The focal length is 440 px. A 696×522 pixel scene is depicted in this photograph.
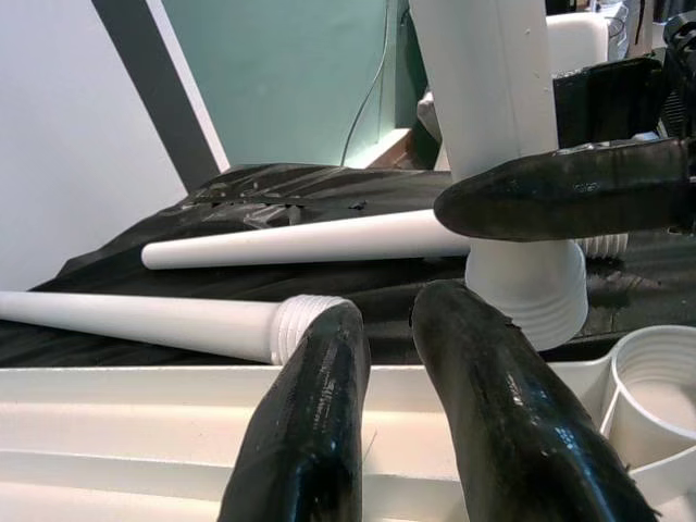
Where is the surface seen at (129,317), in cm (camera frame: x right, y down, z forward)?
(-14.3, 3.5, 28.3)

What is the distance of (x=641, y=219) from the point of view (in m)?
0.109

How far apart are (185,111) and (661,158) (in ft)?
2.235

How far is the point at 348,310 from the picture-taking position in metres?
0.097

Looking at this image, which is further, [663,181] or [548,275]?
[548,275]

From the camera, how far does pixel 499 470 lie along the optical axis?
59 mm

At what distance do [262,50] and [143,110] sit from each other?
328 millimetres

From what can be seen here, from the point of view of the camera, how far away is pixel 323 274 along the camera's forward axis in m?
0.328

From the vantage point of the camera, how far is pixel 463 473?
0.231 feet

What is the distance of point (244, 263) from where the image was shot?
1.149ft

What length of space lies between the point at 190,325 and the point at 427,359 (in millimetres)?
198

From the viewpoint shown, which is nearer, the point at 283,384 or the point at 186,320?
the point at 283,384

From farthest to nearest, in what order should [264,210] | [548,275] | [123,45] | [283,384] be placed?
[123,45], [264,210], [548,275], [283,384]

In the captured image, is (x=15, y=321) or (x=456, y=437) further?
(x=15, y=321)

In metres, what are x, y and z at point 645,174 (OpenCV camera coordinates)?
(0.070, -0.021, 0.105)

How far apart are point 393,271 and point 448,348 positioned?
0.227 metres

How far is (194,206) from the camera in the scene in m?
0.492

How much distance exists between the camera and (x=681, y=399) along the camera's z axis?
169 mm

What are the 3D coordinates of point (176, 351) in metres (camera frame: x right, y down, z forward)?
(-0.114, 0.058, 0.286)

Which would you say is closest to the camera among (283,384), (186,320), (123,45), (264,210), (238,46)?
(283,384)

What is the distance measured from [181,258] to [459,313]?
0.334 m

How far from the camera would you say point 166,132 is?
26.46 inches

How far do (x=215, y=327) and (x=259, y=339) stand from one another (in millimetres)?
32
